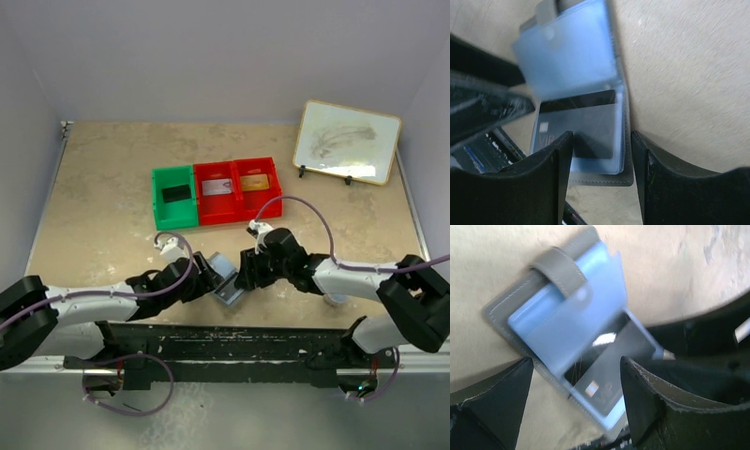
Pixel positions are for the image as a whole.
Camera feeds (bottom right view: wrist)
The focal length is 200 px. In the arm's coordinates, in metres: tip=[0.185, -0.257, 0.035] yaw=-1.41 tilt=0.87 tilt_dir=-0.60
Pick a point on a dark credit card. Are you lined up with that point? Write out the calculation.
Dark credit card: at (600, 374)
Where the gripper would land if it went straight down: (567, 357)
Gap right in the picture ≈ 0.033 m
Gap up in the picture ≈ -0.026 m
Picture right, in the arm's axes = (cos(yaw), sin(yaw)) = (cos(-1.41), sin(-1.41)) = (0.160, -0.987)
Picture up, in the arm's axes = (-sin(yaw), cos(yaw)) = (0.987, 0.160)
Move = gap right × picture right + gap up × picture up = 0.033 × (0.160, -0.987) + (-0.026) × (0.987, 0.160) = (-0.020, -0.037) m
Goal = tip + move = (0.185, -0.257) + (-0.020, -0.037) = (0.165, -0.294) m
Distance to move = √((-0.020)² + (-0.037)²) = 0.042 m
Lined up (within 0.02 m)? 0.042 ≥ 0.02, so no
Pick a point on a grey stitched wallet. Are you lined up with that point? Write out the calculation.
Grey stitched wallet: at (511, 312)
Where the gripper would land if it went straight down: (567, 357)
Gap right in the picture ≈ -0.036 m
Gap up in the picture ≈ 0.037 m
Picture right, in the arm's axes = (cos(yaw), sin(yaw)) = (cos(-1.41), sin(-1.41)) = (0.160, -0.987)
Picture up, in the arm's axes = (-sin(yaw), cos(yaw)) = (0.987, 0.160)
Move = gap right × picture right + gap up × picture up = -0.036 × (0.160, -0.987) + 0.037 × (0.987, 0.160) = (0.031, 0.041) m
Goal = tip + move = (0.185, -0.257) + (0.031, 0.041) = (0.216, -0.216) m
Distance to move = √(0.031² + 0.041²) = 0.051 m
Lined up (within 0.02 m)? 0.051 ≥ 0.02, so no
